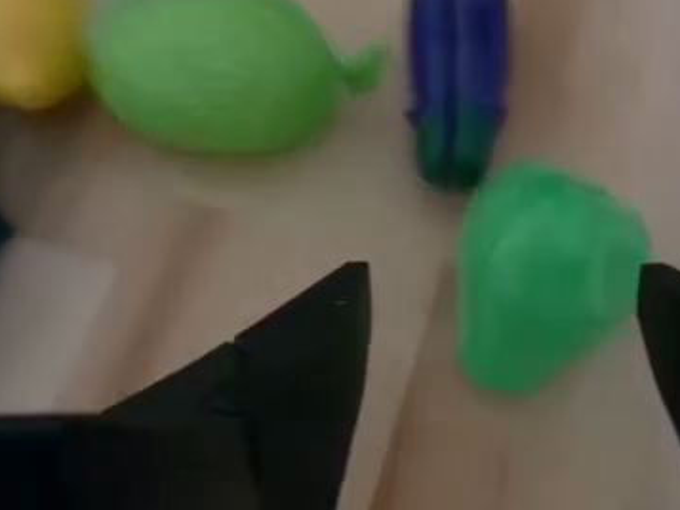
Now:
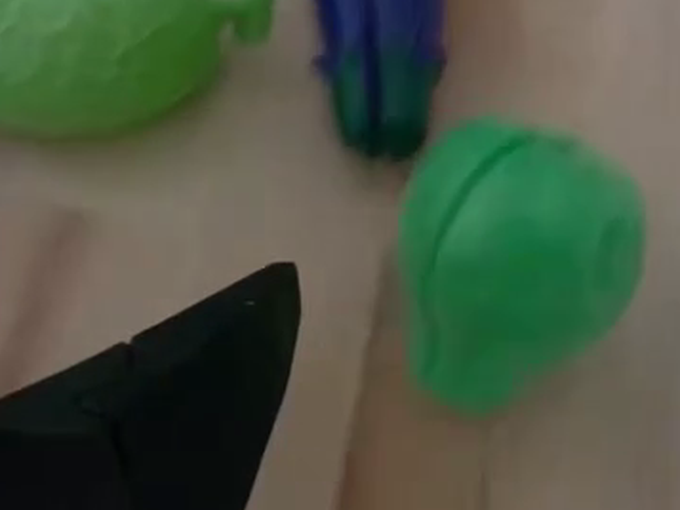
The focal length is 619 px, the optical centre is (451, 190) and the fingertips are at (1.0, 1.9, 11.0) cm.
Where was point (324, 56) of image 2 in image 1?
[413, 109]
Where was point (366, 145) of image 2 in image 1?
[439, 179]
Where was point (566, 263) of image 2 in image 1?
[581, 281]
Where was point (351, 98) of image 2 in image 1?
[431, 142]
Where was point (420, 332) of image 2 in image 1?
[466, 328]
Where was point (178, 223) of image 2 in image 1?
[290, 224]
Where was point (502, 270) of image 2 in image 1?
[531, 280]
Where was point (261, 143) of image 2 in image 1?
[359, 171]
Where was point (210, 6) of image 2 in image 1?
[333, 70]
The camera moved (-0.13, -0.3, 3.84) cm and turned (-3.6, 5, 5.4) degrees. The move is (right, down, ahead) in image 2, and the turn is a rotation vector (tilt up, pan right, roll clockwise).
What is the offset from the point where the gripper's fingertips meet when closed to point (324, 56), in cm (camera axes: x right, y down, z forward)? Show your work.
Same point in image 1: (413, 109)
Lens distortion: small
With the camera's turn undone = (413, 109) rotated by (3.6, -5, -5.4) degrees = (348, 75)
Disparity in x = 348 - 324 = 24 px
Pixels from centre = 348 - 451 = -103 px
Depth = (focal length * move right - pixels from centre * move ahead) / disparity = (619 * (-0.13) - (-103) * 3.84) / 24 = (-80.47 - (-395.52)) / 24 = 315.05 / 24 = 13.1 cm
Right of the camera = (x - centre x) * depth / focal length = (324 - 451) * 13.1 / 619 = -2.7 cm
Down from the camera = (y - centre y) * depth / focal length = (56 - 190) * 13.1 / 619 = -2.8 cm
Offset = (right, down, depth) - fingertips = (-2.7, -2.8, 13.1) - (1.0, 1.9, 11.0) = (-3.7, -4.7, 2.1) cm
Between the fingers? no
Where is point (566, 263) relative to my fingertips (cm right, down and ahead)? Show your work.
Same point in image 1: (581, 281)
Lens distortion: small
With the camera's turn undone = (581, 281) rotated by (3.6, -5, -5.4) degrees = (531, 231)
Disparity in x = 531 - 566 = -35 px
Pixels from centre = 531 - 451 = 80 px
Depth = (focal length * move right - pixels from centre * move ahead) / disparity = (619 * (-0.13) - 80 * 3.84) / (-35) = (-80.47 - 307.2) / (-35) = -387.67 / (-35) = 11.1 cm
Right of the camera = (x - centre x) * depth / focal length = (566 - 451) * 11.1 / 619 = 2.1 cm
Down from the camera = (y - centre y) * depth / focal length = (263 - 190) * 11.1 / 619 = 1.3 cm
Offset = (right, down, depth) - fingertips = (2.1, 1.3, 11.1) - (1.0, 1.9, 11.0) = (1.1, -0.6, 0.1) cm
Between the fingers? yes
